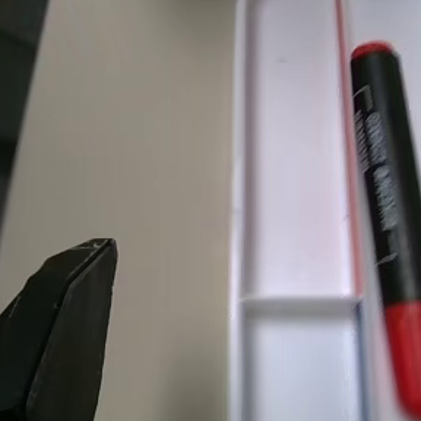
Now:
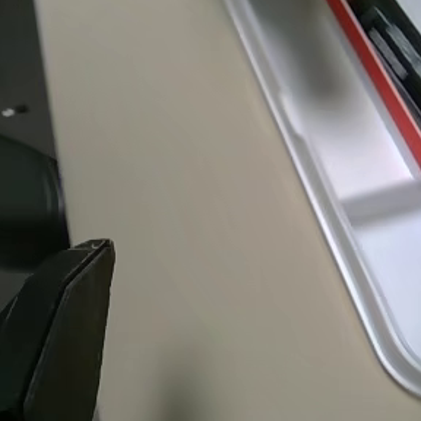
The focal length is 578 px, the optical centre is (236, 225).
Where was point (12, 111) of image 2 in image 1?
hidden
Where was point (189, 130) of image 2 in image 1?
[143, 165]
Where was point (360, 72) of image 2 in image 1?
[336, 149]
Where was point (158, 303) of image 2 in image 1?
hidden
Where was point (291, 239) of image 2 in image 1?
[195, 311]
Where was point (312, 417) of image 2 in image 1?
out of view
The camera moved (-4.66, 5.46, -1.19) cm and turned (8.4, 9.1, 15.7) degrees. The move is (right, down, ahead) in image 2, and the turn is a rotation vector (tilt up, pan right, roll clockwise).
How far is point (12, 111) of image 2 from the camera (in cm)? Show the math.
Match in image 1: hidden, so can't triangulate
Depth by eye ≈ 112.3 cm
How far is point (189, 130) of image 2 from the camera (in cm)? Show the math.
Match in image 1: (143, 165)
Lens distortion: small
Without the rotation = (143, 165) rotated by (-8.4, -9.1, -15.7) degrees = (45, 290)
Disparity in y = 290 - 130 = 160 px
Pixels from centre = 290 - 225 = 65 px
Depth = (focal length * move down - pixels from centre * move ahead) / disparity = (578 * 5.46 - 65 * (-1.19)) / 160 = (3155.88 - (-77.35)) / 160 = 3233.23 / 160 = 20.2 cm
